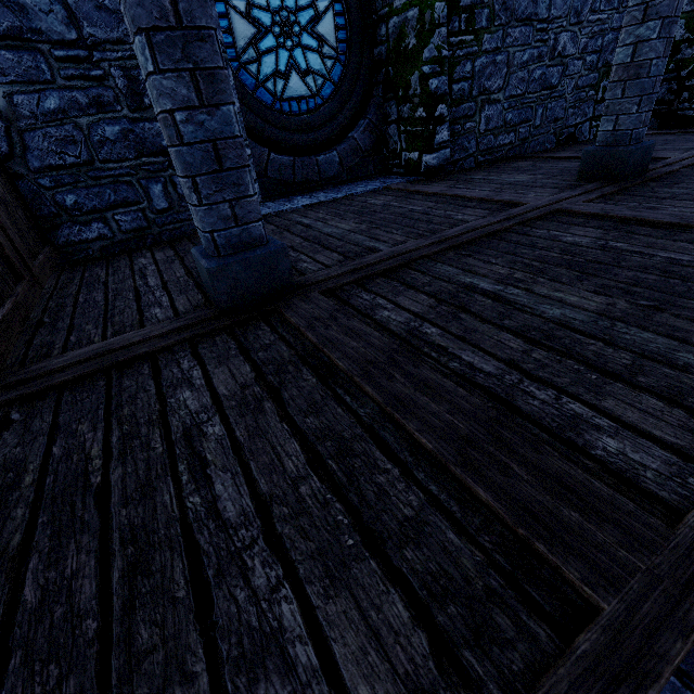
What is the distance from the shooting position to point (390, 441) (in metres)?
1.28

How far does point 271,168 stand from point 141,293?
3.55m

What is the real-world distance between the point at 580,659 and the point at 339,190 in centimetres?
607

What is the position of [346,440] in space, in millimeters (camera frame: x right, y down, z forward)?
(-2, 353, 1307)

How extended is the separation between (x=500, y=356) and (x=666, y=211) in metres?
2.66

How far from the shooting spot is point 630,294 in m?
1.95

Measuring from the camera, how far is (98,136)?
145 inches

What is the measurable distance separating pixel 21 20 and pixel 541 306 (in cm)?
498

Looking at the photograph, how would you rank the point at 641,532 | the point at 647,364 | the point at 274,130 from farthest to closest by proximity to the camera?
the point at 274,130, the point at 647,364, the point at 641,532

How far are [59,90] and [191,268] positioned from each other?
7.32ft

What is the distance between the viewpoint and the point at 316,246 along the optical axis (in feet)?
11.1

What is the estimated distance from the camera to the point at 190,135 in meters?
1.84

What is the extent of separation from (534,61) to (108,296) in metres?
7.75

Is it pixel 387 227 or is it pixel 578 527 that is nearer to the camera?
pixel 578 527

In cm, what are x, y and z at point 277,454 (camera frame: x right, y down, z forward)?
(-26, 40, 129)

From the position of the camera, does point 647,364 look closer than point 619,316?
Yes

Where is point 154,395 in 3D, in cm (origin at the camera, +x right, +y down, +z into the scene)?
(-94, 24, 170)

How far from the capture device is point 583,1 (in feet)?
20.2

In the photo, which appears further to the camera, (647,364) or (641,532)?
(647,364)

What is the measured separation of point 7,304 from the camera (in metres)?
2.21

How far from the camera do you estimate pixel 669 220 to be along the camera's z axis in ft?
9.06

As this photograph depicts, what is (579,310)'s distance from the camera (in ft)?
6.14

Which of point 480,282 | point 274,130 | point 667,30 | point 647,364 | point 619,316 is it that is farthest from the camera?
point 274,130
